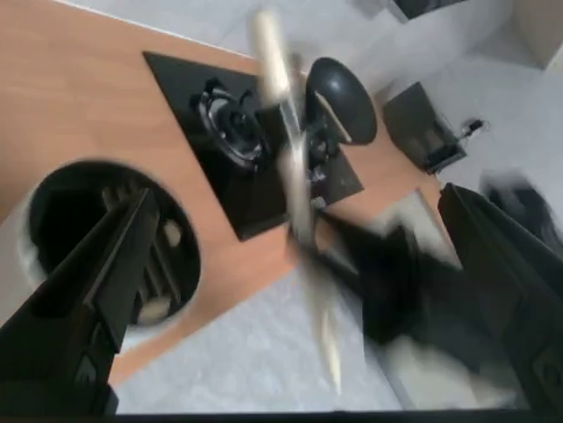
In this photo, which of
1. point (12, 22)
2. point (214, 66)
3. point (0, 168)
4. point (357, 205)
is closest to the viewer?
point (0, 168)

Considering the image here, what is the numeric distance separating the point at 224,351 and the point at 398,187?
3.254ft

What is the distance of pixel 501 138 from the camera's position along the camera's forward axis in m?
2.012

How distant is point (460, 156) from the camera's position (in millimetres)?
1915

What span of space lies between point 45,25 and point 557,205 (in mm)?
2243

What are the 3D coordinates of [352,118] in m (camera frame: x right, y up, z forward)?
(0.210, 0.278, 1.149)

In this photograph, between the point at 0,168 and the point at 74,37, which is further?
the point at 74,37

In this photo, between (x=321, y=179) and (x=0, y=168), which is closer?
(x=0, y=168)

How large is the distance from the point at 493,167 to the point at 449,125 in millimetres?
318

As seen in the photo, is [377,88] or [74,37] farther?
[377,88]

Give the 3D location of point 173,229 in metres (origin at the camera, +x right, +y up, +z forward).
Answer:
(-0.090, -0.015, 0.316)

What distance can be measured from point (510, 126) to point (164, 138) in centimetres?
193.8

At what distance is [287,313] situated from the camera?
6.748 ft

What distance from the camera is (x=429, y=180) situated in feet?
6.639

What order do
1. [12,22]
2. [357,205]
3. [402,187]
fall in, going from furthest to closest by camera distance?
[402,187] > [357,205] > [12,22]

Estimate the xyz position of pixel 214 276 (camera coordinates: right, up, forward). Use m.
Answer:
(-0.108, -0.103, 0.605)

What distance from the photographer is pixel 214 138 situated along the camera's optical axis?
77.2 cm

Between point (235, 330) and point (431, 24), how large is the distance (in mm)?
1466

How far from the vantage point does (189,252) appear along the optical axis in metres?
0.317

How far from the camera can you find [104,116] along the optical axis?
0.577m

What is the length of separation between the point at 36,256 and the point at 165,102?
0.542m

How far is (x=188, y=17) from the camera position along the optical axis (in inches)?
32.12

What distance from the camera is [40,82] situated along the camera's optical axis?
1.681 ft
